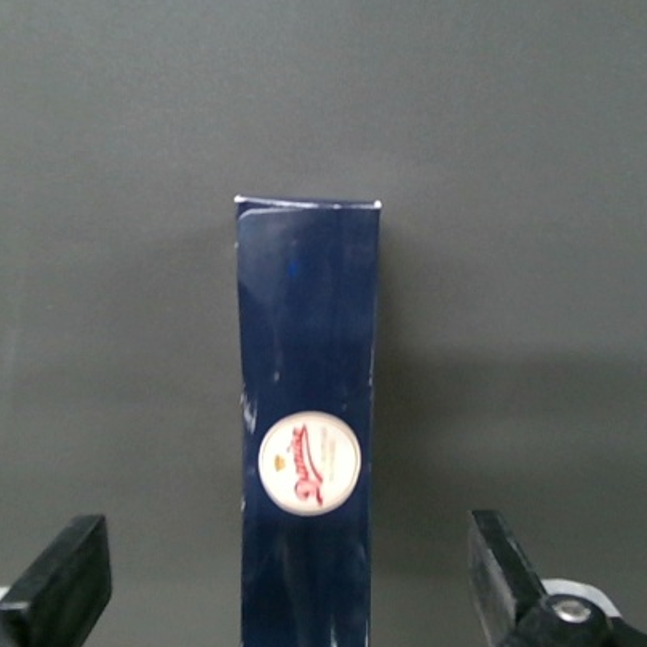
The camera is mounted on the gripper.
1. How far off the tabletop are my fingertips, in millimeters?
146 millimeters
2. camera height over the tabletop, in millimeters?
300 millimeters
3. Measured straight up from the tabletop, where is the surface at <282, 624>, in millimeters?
118 millimeters
